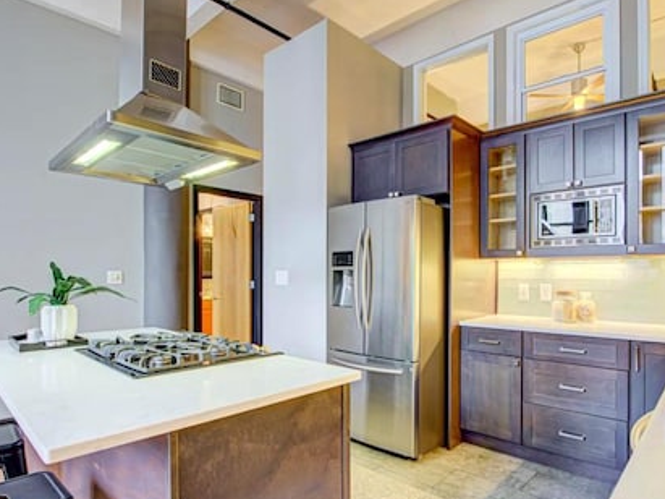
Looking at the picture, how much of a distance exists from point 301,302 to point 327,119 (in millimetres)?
1489

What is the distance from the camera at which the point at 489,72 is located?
3734 mm

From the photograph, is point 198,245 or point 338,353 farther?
point 198,245

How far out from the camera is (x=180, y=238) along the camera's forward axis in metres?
4.36

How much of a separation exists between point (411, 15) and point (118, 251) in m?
3.56

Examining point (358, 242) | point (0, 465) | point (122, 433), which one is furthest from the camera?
point (358, 242)

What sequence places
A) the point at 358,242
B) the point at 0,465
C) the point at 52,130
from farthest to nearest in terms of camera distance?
1. the point at 52,130
2. the point at 358,242
3. the point at 0,465

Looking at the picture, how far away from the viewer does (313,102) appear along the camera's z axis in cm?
363

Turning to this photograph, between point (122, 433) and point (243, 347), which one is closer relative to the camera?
point (122, 433)

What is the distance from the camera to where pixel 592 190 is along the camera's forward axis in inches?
111

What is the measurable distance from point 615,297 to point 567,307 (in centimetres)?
35

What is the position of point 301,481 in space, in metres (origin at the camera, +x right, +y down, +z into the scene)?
(-0.10, 0.79, 1.43)

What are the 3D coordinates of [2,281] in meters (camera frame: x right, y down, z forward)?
(-2.56, 0.26, 3.52)

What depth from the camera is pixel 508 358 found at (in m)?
2.87

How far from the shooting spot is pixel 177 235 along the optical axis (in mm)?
4340

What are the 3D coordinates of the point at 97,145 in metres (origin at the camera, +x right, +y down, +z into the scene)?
(-0.99, -0.44, 1.94)

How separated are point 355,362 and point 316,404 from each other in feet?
5.67

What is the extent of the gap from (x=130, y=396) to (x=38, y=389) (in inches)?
13.3

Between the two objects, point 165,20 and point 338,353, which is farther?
point 338,353

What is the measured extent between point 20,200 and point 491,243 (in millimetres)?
3758

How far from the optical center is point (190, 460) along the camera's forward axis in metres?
1.17

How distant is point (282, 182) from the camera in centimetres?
386

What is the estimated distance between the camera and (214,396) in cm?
129
